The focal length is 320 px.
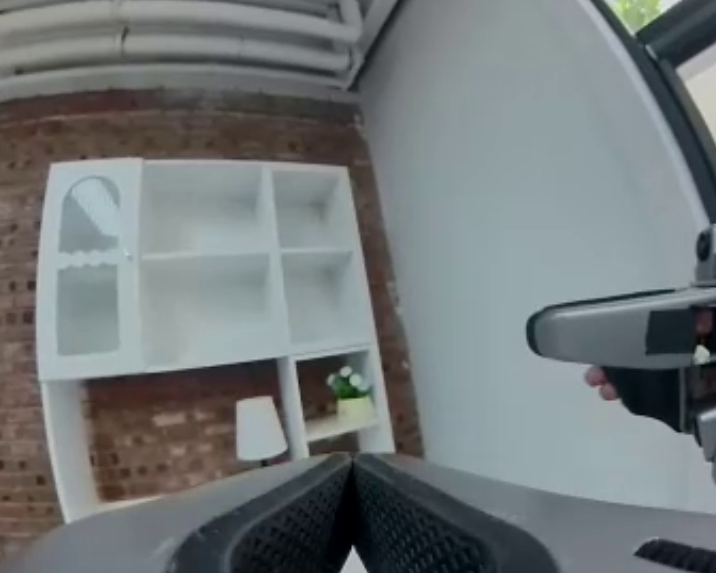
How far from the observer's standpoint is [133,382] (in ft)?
3.179

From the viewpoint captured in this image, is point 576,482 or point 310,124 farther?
point 310,124

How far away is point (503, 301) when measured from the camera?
102.8cm

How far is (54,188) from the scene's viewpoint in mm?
722

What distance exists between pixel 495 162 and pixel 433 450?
3.913 ft

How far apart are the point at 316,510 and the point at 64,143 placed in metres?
1.692

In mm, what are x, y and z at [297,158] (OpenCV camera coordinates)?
(-283, -608, 1453)

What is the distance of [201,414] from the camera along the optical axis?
1.043 metres

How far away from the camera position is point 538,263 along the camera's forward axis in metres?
0.917

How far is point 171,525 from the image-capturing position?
0.057m

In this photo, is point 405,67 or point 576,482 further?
point 405,67

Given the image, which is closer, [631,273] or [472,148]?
[631,273]

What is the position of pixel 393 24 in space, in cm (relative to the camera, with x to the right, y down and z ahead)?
(18.9, -132.1, 137.2)

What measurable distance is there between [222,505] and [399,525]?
4.8 cm

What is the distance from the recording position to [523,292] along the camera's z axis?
38.02 inches

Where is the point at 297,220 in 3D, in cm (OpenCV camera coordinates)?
(-25.2, -27.8, 131.7)

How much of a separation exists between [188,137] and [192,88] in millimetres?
314

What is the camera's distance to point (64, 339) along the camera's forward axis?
0.669 m

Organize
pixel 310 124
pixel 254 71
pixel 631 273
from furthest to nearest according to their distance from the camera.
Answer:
pixel 310 124
pixel 254 71
pixel 631 273

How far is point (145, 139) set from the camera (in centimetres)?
117.2

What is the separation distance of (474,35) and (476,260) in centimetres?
84.9

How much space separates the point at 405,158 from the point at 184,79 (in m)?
1.119

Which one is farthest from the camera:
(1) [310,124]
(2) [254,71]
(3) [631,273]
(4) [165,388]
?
(1) [310,124]
